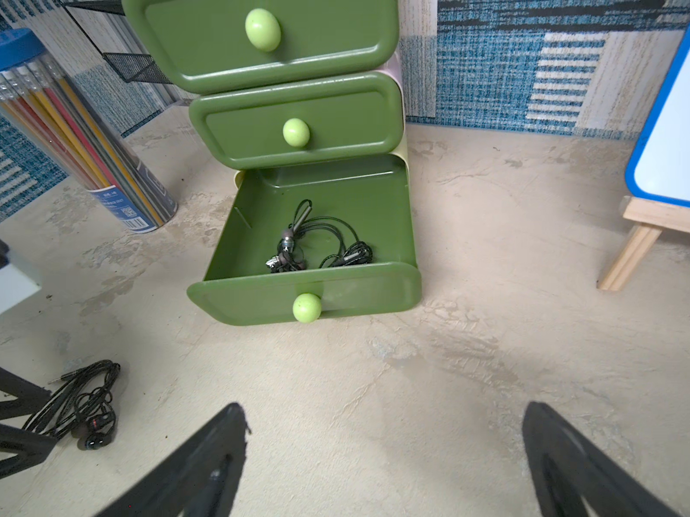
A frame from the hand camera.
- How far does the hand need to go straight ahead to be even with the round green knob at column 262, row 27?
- 0.194 m
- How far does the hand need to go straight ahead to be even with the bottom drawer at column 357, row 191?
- 0.324 m
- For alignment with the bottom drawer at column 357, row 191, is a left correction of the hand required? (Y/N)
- Y
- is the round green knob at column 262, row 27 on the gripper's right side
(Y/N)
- N
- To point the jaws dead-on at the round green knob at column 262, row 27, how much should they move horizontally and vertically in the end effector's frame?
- left: 0.091 m and up: 0.132 m
